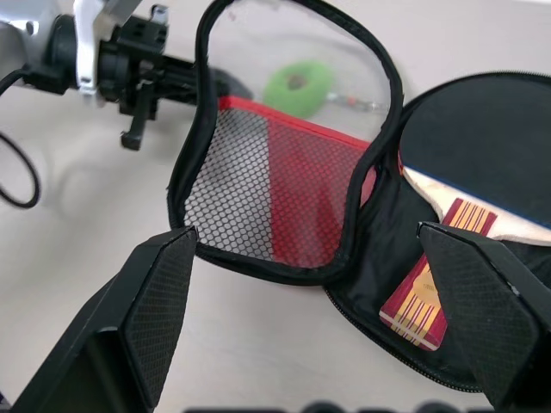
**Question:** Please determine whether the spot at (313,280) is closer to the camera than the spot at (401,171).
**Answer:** Yes

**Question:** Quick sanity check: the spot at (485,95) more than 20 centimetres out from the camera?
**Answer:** Yes

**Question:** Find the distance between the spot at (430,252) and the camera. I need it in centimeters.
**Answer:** 9.9 centimetres

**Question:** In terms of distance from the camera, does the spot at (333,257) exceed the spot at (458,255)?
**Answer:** Yes

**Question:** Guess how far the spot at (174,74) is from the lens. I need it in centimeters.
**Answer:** 25.6 centimetres

